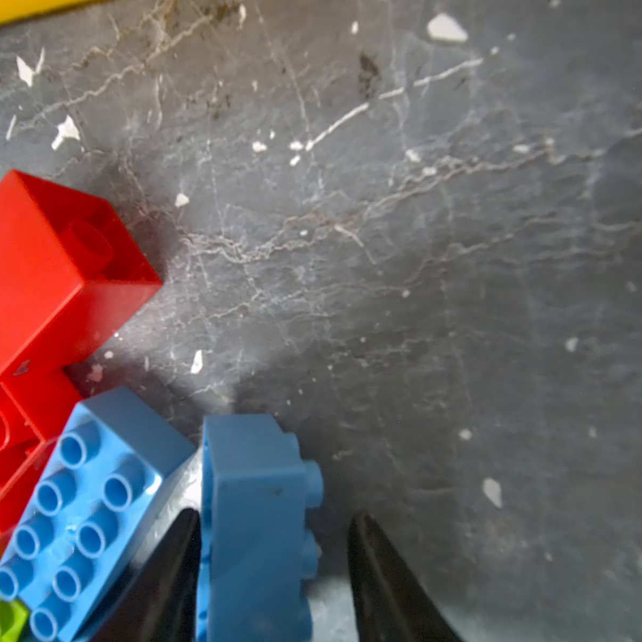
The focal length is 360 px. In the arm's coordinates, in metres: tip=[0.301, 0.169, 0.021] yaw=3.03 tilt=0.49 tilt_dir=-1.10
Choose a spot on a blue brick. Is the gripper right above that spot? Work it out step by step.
Blue brick: at (251, 461)
Spot straight below the gripper: (272, 526)
Error right in the image ≈ -0.001 m
Error up in the image ≈ 0.023 m
Image right, in the arm's axes = (cos(yaw), sin(yaw)) = (cos(3.03), sin(3.03)) = (-0.994, 0.111)
Image up, in the arm's axes = (-sin(yaw), cos(yaw)) = (-0.111, -0.994)
Move = error right × image right + error up × image up = -0.001 × (-0.994, 0.111) + 0.023 × (-0.111, -0.994) = (-0.002, -0.023) m
New position = tip + move = (0.301, 0.169) + (-0.002, -0.023) = (0.299, 0.146) m
Length of the move = √((-0.002)² + (-0.023)²) = 0.023 m
Lined up (within 0.02 m)? 0.023 ≥ 0.02, so no
